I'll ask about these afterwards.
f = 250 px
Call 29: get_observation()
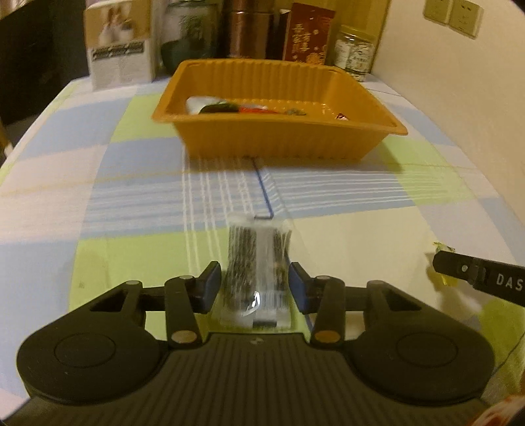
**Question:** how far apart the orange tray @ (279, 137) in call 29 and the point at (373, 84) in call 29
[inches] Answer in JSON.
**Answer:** {"answer_in": 19.0}

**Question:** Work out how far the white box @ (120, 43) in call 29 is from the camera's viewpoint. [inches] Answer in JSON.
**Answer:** {"answer_in": 12.7}

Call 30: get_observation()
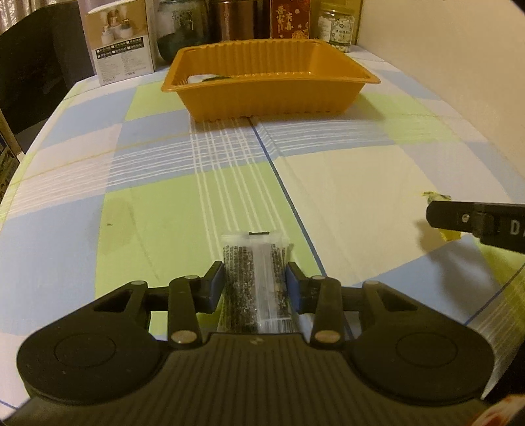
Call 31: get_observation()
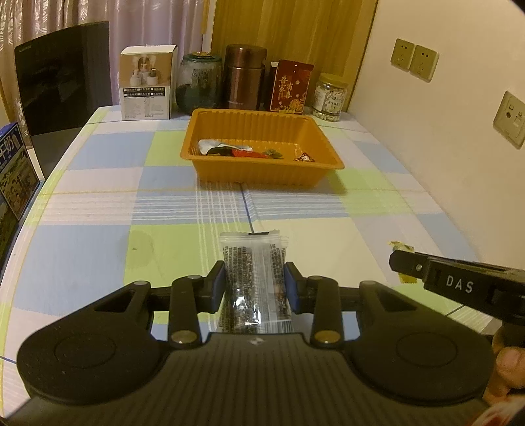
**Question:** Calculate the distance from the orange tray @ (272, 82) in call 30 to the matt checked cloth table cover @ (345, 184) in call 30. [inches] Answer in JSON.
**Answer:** {"answer_in": 5.5}

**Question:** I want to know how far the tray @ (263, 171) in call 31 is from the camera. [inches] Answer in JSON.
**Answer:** {"answer_in": 15.7}

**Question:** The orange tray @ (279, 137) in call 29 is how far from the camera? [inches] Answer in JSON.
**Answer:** {"answer_in": 9.4}

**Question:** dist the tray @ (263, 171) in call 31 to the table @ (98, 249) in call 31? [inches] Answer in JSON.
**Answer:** {"answer_in": 11.0}

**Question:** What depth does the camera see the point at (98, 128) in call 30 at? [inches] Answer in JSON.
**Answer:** {"answer_in": 11.9}

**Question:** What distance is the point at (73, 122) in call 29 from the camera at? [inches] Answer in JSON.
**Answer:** {"answer_in": 11.7}

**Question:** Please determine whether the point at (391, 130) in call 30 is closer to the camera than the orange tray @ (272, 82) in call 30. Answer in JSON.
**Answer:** {"answer": false}

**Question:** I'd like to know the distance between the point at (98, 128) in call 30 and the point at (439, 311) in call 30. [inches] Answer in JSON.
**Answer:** {"answer_in": 18.3}

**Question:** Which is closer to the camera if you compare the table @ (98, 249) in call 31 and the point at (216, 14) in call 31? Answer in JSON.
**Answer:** {"answer": "table @ (98, 249) in call 31"}

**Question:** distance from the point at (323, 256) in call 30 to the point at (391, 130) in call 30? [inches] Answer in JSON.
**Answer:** {"answer_in": 9.2}

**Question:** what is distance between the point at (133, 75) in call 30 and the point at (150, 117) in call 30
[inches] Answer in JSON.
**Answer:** {"answer_in": 9.0}

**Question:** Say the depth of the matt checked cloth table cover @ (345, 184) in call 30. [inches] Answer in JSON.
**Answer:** {"answer_in": 9.0}

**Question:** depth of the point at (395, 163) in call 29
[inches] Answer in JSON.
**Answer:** {"answer_in": 11.7}

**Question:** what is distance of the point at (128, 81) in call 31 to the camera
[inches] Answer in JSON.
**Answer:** {"answer_in": 18.8}

